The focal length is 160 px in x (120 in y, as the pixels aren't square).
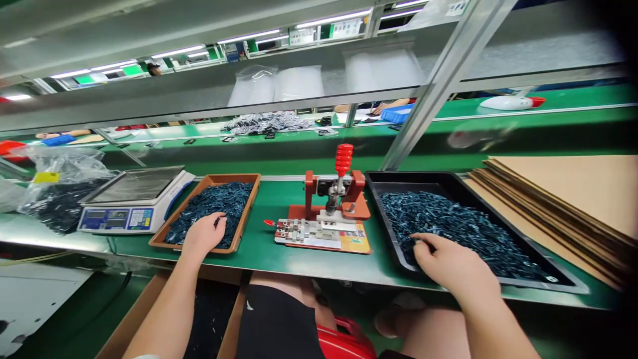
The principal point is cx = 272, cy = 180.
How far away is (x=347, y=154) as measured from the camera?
221mm

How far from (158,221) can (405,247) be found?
2.341ft

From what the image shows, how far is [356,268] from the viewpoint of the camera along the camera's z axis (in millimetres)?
363

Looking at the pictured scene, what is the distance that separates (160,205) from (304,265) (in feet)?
1.70

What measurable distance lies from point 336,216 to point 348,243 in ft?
0.41

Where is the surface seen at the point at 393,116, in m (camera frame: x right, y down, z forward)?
(0.758, -0.527, 0.973)

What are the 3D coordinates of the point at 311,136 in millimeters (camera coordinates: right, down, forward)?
(255, -374, 1020)

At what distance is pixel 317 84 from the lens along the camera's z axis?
42.4cm

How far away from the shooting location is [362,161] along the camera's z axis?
1.64m

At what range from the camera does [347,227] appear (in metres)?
0.34

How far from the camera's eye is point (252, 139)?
3.819 feet

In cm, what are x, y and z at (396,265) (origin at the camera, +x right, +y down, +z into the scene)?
(27.4, 25.2, 34.4)

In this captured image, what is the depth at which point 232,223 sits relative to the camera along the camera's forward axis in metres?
0.47

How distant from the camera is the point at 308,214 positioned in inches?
16.92

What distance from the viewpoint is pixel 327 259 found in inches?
15.19

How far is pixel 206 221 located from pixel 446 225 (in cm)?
58.3

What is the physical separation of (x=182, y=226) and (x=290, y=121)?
1.11 meters
